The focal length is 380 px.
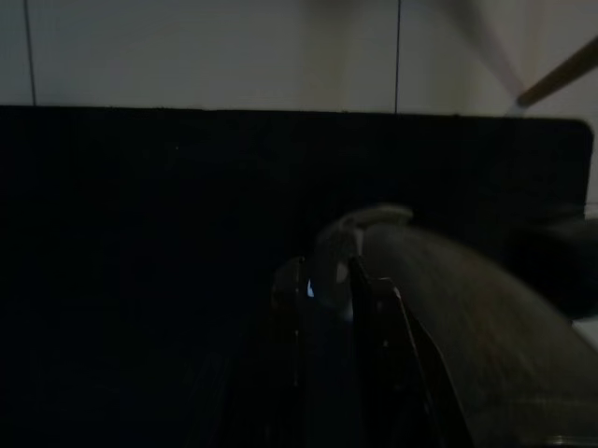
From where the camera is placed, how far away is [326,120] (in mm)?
499

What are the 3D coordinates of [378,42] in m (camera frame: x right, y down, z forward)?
(0.102, -0.239, 0.502)

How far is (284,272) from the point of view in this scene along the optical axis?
10.3 centimetres

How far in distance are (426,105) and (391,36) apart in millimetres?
103

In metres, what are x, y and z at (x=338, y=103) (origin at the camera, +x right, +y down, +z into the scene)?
(0.049, -0.160, 0.506)

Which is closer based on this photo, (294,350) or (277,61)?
(294,350)

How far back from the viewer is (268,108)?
0.49 metres

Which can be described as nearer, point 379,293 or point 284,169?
point 379,293

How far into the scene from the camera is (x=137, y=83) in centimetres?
47.3

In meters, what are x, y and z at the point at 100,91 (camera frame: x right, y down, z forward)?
(-0.248, -0.162, 0.468)

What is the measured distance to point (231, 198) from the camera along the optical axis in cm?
49.5

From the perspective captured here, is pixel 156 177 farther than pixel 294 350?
Yes

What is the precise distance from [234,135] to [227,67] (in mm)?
86

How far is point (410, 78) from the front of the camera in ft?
1.67

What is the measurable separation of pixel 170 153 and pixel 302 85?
19.0cm

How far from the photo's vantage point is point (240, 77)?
0.48 m

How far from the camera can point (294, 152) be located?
1.634 feet

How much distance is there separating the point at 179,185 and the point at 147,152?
0.06 metres

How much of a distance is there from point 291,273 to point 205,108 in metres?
0.43

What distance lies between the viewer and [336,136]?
50.4 centimetres

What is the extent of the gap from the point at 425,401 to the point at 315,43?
495 millimetres
